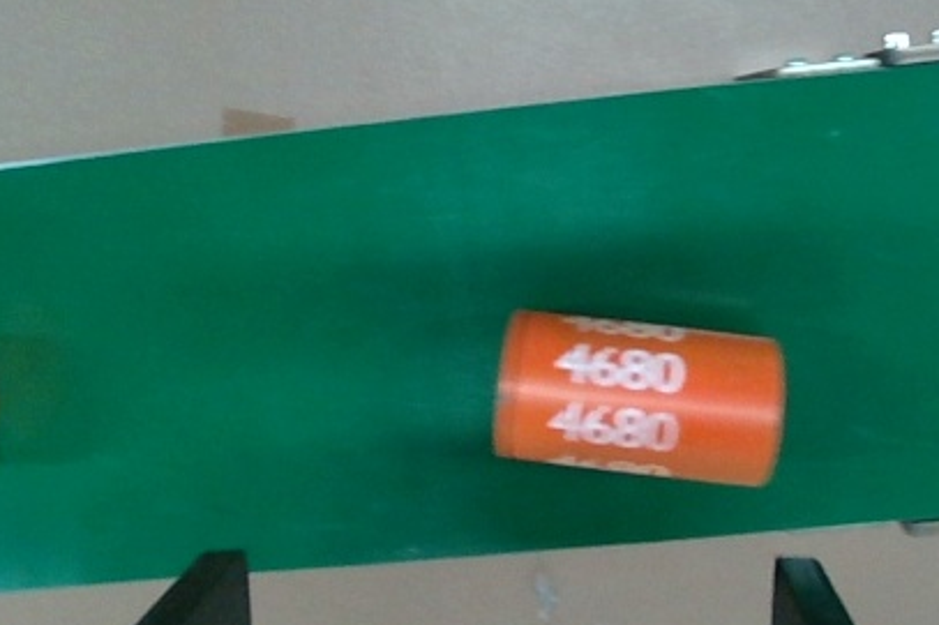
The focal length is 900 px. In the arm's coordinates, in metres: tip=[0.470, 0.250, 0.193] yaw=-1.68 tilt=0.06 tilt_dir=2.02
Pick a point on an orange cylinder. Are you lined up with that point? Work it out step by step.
Orange cylinder: pixel (642, 400)
Going straight down, the gripper lands at: (551, 426)
Offset right in the picture ≈ 0.025 m
Offset up in the picture ≈ 0.008 m
Picture right, in the arm's axes = (cos(yaw), sin(yaw)) = (cos(-1.68), sin(-1.68)) = (-0.109, -0.994)
Picture up, in the arm's axes = (-sin(yaw), cos(yaw)) = (0.994, -0.109)
Move = offset right * picture right + offset up * picture up = 0.025 * (-0.109, -0.994) + 0.008 * (0.994, -0.109) = (0.005, -0.026) m
Goal = tip + move = (0.470, 0.250) + (0.005, -0.026) = (0.475, 0.224) m
Distance to move = sqrt(0.005^2 + (-0.026)^2) = 0.026 m
Lined up (within 0.02 m)? 0.026 >= 0.02, so no
